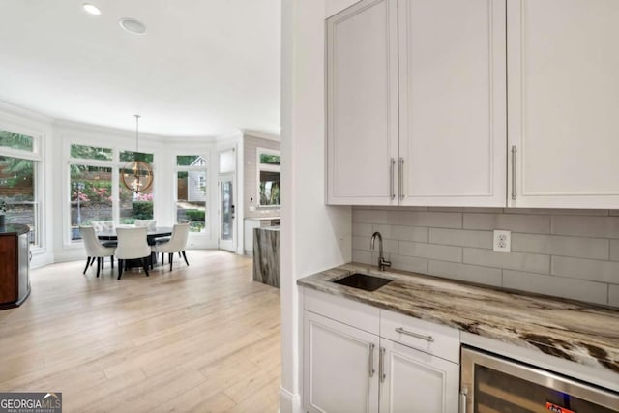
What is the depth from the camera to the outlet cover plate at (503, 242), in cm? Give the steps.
Edge pixels: (502, 230), (502, 252)
Real span parallel to the image plane ≈ 12.5 cm
Span in the image = 252 - 230 = 22 px
Focal length ≈ 290 px
Distance from the camera = focal length · real span / span in the image = 290 · 12.5 / 22 = 164.8 cm
